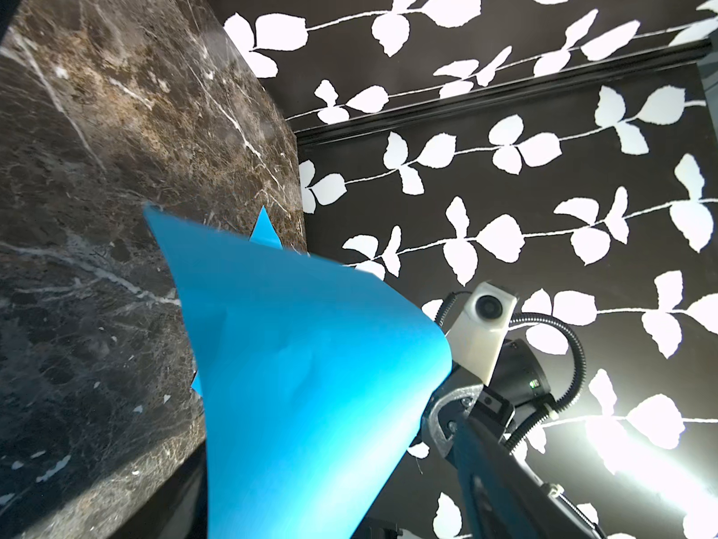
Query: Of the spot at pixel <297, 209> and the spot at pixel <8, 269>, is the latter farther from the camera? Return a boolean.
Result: False
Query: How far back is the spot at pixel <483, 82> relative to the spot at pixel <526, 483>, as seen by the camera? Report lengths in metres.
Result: 0.642m
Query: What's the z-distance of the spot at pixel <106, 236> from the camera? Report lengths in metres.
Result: 0.211m
